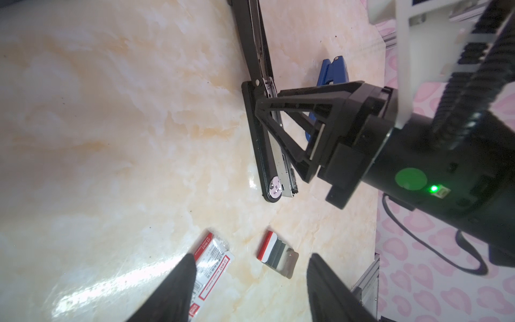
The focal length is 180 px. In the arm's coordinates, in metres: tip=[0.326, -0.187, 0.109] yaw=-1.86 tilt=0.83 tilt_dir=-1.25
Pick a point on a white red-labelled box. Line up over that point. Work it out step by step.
White red-labelled box: pixel (213, 257)
Spot straight below the gripper: (176, 216)
Offset right in the picture ~ 0.033 m
Offset up in the picture ~ -0.044 m
Picture right, in the arm's axes = (cos(yaw), sin(yaw)) = (cos(-1.86), sin(-1.86)) = (-0.285, -0.958)
Picture up, in the arm's axes = (-sin(yaw), cos(yaw)) = (0.958, -0.285)
Move = offset right * picture right + offset up * picture up = 0.033 * (-0.285, -0.958) + (-0.044) * (0.958, -0.285) = (-0.052, -0.019) m
New position = tip + move = (0.326, -0.187) + (-0.052, -0.019) = (0.274, -0.206) m
Distance to move = sqrt((-0.052)**2 + (-0.019)**2) = 0.055 m
Lined up before moving (within 0.02 m)? 0.055 >= 0.02, so no
